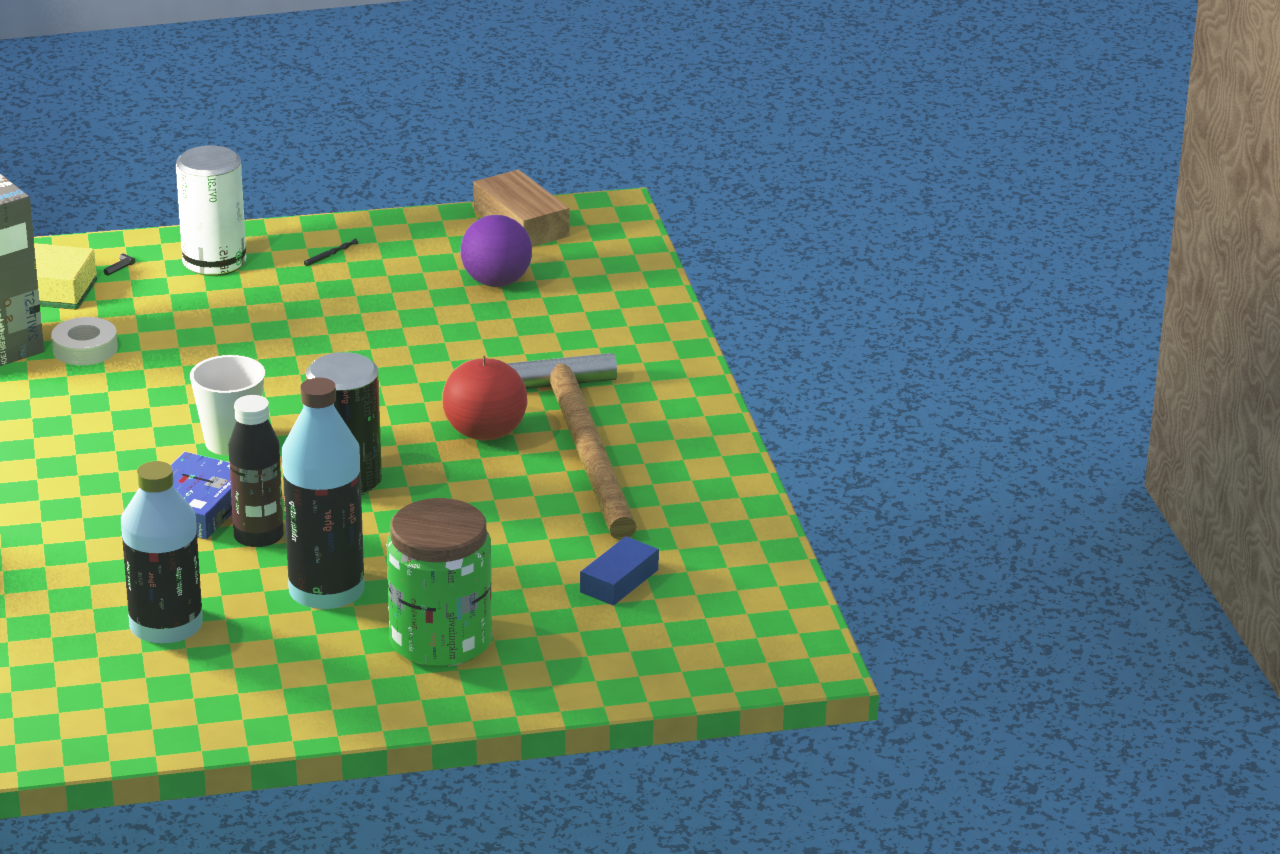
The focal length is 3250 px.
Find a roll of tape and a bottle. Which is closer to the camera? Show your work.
Roll of tape: pixel (84, 341), depth ~ 321.3 cm
Bottle: pixel (161, 559), depth ~ 275.9 cm
Compare the depths: 275.9 < 321.3
Closer: bottle
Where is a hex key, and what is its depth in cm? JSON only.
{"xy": [120, 264], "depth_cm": 337.8}
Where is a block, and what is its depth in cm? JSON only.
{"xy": [619, 570], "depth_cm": 286.9}
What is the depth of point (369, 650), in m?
2.80
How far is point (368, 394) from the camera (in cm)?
296.0
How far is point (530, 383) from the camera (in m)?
3.17
